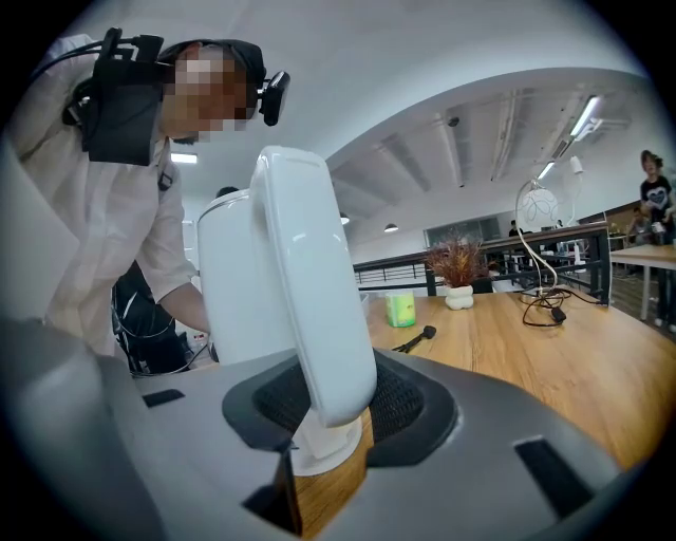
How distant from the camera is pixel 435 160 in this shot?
319.5 centimetres

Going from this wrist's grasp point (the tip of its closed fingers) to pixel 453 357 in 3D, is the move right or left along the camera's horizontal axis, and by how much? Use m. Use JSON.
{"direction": "right", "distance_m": 0.234}

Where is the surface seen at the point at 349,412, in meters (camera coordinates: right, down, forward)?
(0.005, 0.085, 0.075)

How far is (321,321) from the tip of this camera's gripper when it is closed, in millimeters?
39

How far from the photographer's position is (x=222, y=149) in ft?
7.158

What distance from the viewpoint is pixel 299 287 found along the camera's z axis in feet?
0.251

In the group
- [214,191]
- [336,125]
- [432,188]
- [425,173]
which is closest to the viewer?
[336,125]

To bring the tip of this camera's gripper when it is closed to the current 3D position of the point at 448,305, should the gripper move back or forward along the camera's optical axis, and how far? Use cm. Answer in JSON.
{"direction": "forward", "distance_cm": 41.9}

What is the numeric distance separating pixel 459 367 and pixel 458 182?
5870 millimetres

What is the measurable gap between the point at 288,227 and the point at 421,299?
79.9cm

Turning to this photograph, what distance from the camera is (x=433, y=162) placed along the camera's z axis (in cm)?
327.4

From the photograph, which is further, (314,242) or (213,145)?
(213,145)

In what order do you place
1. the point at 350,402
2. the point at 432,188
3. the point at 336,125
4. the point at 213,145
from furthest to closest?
the point at 432,188
the point at 213,145
the point at 336,125
the point at 350,402

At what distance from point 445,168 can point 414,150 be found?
4.132 feet

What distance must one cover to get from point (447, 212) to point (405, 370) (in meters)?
5.822

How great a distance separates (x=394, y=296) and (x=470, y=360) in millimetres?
273

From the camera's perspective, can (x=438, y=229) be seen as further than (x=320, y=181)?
Yes

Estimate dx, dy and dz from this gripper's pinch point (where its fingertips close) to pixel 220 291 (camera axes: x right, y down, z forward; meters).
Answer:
(-0.095, -0.034, 0.010)

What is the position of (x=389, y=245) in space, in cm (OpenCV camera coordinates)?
(180.2, -83.5, 567.1)

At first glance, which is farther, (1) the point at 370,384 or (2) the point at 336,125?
(2) the point at 336,125

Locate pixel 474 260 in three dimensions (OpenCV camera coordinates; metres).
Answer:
(0.470, -0.028, 0.460)

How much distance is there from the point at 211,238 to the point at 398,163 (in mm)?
4419

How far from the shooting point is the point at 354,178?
384.9 centimetres

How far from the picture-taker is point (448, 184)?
412.7 cm

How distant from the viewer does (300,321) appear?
75 mm

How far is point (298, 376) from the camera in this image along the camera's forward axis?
0.078 meters

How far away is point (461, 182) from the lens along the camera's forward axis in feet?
12.917
